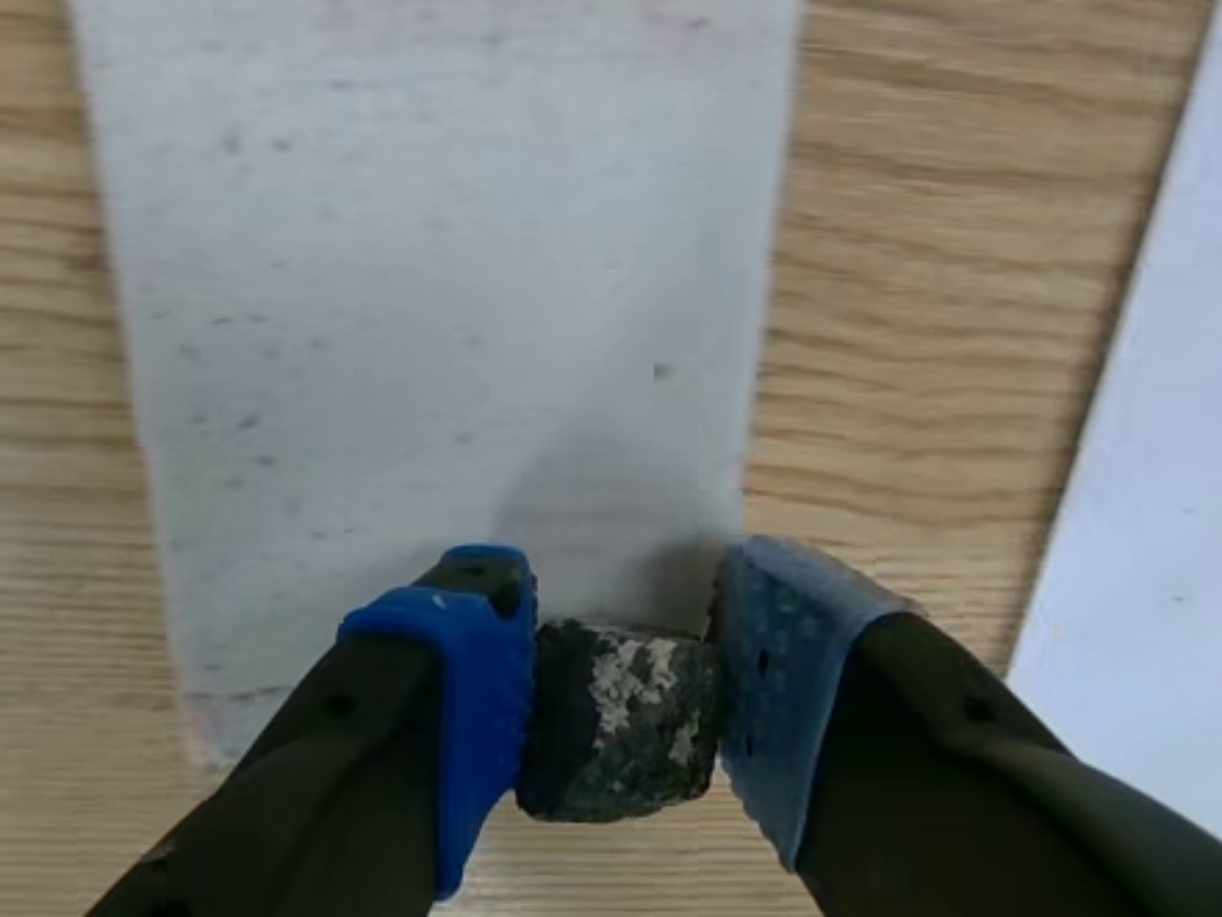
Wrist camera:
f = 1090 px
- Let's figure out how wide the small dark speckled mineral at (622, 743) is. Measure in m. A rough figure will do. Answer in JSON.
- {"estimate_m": 0.02}
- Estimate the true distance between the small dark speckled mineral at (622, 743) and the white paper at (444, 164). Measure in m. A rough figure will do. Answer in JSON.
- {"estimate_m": 0.07}
